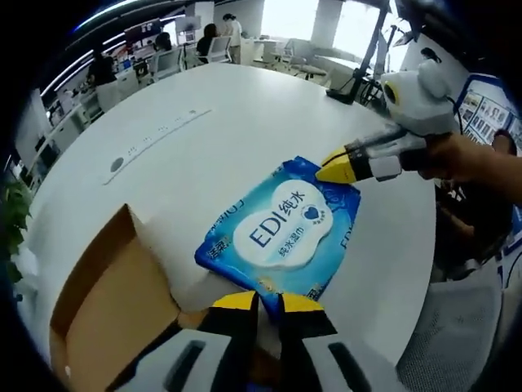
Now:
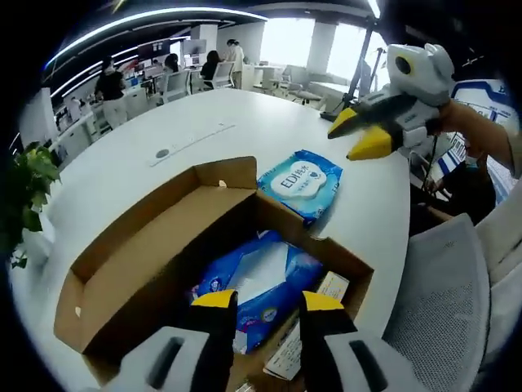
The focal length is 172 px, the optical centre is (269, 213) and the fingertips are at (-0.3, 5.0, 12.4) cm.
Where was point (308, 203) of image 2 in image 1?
[294, 280]
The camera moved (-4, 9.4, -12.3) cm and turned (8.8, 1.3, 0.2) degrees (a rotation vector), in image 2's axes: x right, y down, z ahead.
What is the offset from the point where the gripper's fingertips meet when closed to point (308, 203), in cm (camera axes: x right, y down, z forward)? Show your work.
Match in image 1: (294, 280)
Lens distortion: small
Corrected for the turn = (294, 280) rotated by (-8.8, -1.3, -0.2) degrees = (292, 312)
Disparity in y = 312 - 203 = 109 px
Pixels from centre = 312 - 213 = 99 px
Depth = (focal length × move down - pixels from centre × move ahead) / disparity = (172 × 9.4 - 99 × (-12.3)) / 109 = (1616.8 - (-1217.7)) / 109 = 2834.5 / 109 = 26.0 cm
Right of the camera ≈ 6.1 cm
Down from the camera ≈ -1.5 cm
From the fingertips = (right, down, depth) - fingertips = (6.1, -1.5, 26.0) - (-0.3, 5.0, 12.4) = (6.4, -6.5, 13.6) cm
Between the fingers? no
